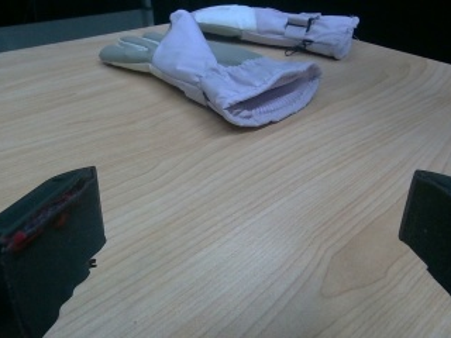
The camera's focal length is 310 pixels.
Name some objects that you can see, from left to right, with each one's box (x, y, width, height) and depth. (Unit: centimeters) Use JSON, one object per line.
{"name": "white glove", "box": [100, 10, 221, 117], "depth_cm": 24.4}
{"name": "white glove", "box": [193, 6, 166, 53], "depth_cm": 37.0}

